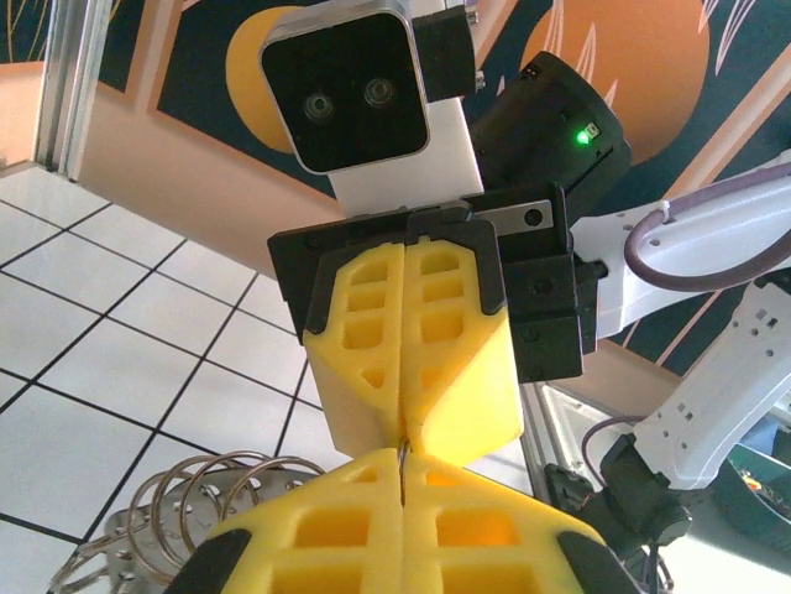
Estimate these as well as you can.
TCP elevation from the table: 28.4 centimetres
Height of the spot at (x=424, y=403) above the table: 29.6 centimetres
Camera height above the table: 35.2 centimetres
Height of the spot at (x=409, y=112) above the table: 33.1 centimetres
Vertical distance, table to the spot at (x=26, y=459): 0.0 centimetres
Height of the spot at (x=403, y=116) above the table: 33.0 centimetres
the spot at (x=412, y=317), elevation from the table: 29.8 centimetres
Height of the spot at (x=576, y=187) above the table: 32.8 centimetres
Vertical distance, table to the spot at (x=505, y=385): 29.8 centimetres
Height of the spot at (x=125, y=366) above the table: 0.0 centimetres
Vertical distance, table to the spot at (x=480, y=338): 30.6 centimetres
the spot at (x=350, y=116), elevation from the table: 32.3 centimetres
